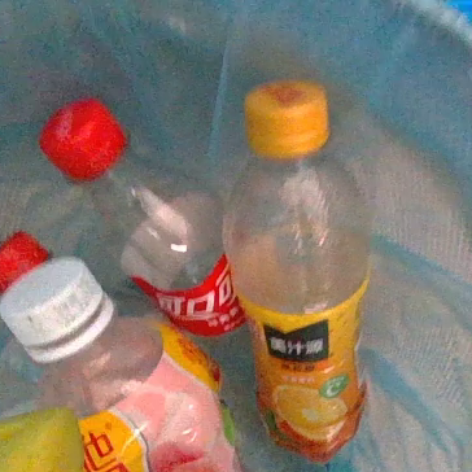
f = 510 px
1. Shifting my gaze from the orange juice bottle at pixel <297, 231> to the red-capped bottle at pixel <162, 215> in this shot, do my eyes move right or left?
left
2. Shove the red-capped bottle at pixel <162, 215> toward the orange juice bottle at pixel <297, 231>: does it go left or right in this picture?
right
